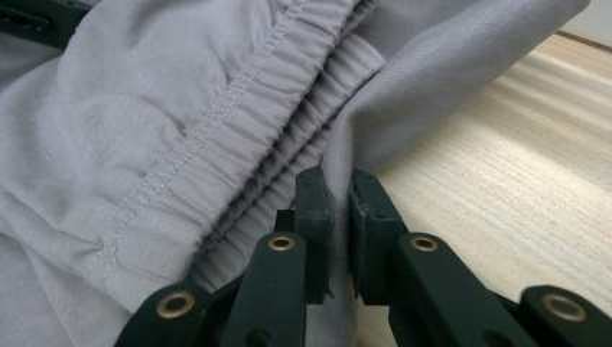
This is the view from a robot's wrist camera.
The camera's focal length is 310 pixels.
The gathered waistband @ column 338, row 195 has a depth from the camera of 3.5 inches.
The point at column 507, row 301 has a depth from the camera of 2.4 inches.
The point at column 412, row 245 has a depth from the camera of 2.7 inches.
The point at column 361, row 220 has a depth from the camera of 2.9 inches.
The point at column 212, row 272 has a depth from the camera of 3.9 inches.
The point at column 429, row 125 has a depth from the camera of 4.1 inches.
